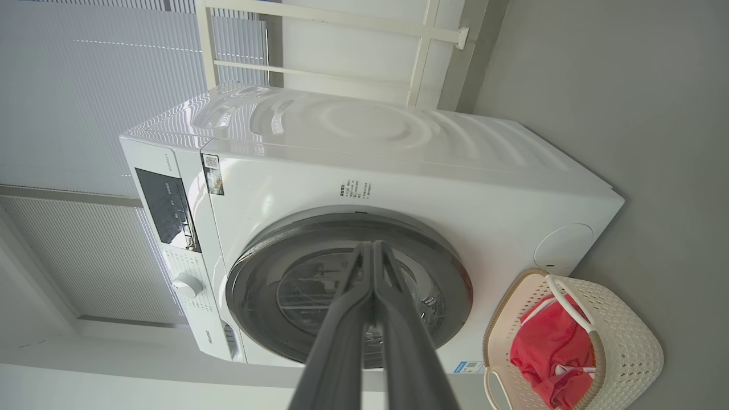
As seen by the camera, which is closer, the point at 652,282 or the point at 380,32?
the point at 652,282

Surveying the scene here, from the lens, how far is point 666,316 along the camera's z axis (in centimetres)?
35.0

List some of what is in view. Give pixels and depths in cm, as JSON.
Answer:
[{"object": "machine", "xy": [398, 171], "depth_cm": 41.6}, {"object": "basket", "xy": [631, 336], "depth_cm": 33.1}]

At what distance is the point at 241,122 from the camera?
1.585 feet

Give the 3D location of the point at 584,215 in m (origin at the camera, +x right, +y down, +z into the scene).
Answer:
(0.352, 0.021, 0.438)

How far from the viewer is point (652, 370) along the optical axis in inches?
12.57

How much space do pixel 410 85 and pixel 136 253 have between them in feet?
5.507

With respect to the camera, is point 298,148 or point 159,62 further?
point 159,62

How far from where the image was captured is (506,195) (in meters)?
0.424

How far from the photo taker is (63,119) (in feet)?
3.796

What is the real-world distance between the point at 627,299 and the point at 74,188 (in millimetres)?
2071

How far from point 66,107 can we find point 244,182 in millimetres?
1344

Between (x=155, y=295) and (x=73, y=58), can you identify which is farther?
(x=155, y=295)

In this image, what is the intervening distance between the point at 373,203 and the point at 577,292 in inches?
12.47

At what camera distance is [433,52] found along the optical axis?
1076 mm

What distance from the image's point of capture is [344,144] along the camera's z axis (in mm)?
454

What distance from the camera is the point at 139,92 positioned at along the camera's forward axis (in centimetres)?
112.3

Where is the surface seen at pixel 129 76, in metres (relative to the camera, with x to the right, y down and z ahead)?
(-0.937, -0.506, 1.089)
